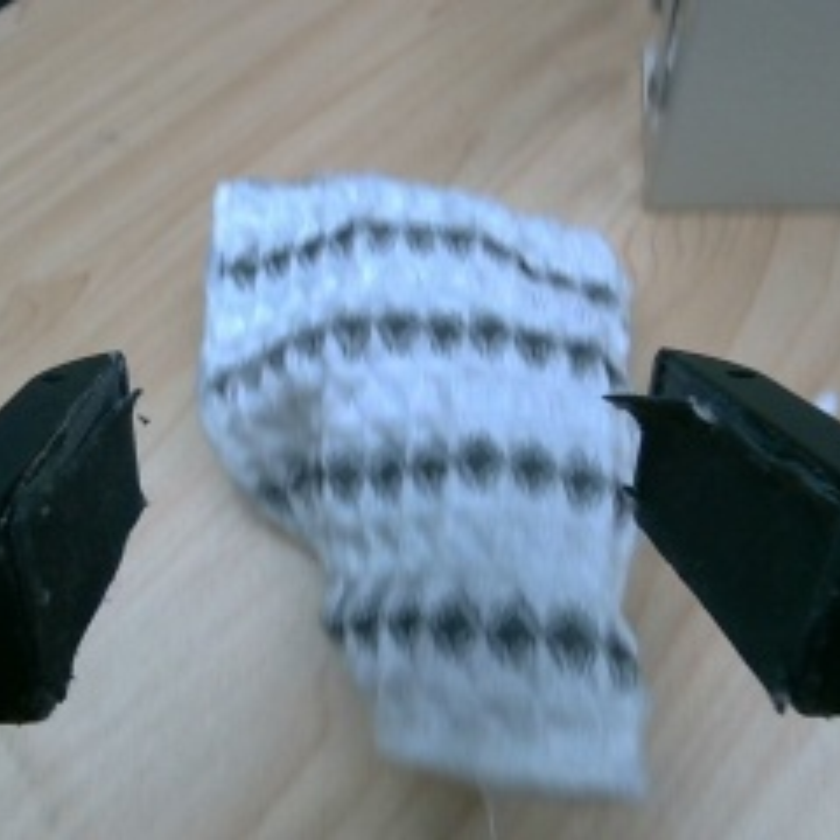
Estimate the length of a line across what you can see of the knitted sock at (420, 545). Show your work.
Actual size ≈ 15.7 cm
Edges: (411, 188), (427, 769)
Apparent size = √((427 − 411)² + (769 − 188)²) = 581 px
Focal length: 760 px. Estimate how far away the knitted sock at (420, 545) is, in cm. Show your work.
Distance = focal length × actual size ÷ apparent size = 760 × 15.7 ÷ 581 = 20.5 cm
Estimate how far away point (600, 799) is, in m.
0.158
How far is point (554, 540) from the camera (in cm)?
17.1
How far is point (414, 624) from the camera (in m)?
0.171
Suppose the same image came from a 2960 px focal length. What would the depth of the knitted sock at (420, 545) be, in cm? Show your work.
Distance = focal length × actual size ÷ apparent size = 2960 × 15.7 ÷ 581 = 80.0 cm
